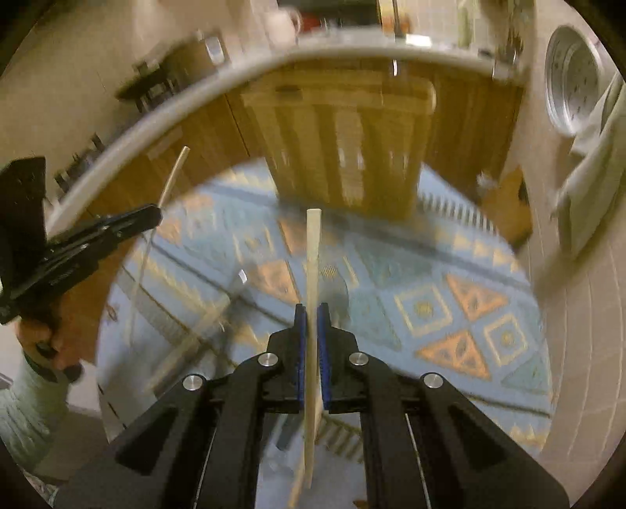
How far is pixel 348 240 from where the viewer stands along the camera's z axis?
272mm

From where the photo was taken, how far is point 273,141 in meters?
0.244

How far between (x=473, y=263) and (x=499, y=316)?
6.8 cm

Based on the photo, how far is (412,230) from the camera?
0.265 m

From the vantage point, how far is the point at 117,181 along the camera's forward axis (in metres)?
0.472

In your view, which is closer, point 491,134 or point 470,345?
point 470,345

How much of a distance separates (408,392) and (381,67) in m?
1.101

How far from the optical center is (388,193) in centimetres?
24.8

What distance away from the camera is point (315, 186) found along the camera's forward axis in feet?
0.922

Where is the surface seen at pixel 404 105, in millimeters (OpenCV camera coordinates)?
(74, -120, 156)

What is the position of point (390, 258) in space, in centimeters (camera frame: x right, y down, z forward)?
(8.4, 0.4, 25.1)

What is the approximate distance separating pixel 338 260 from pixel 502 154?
107.4cm

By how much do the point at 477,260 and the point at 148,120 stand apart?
85.3 centimetres

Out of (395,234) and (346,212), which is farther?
(346,212)

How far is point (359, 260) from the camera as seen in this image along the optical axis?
0.255 meters

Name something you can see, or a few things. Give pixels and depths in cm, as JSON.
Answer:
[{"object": "flat wooden utensil", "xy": [313, 255], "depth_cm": 13.6}, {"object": "patterned rug", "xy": [430, 282], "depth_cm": 22.7}]

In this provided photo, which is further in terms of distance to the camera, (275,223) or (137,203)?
(137,203)

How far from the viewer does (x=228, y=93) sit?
2.285 ft
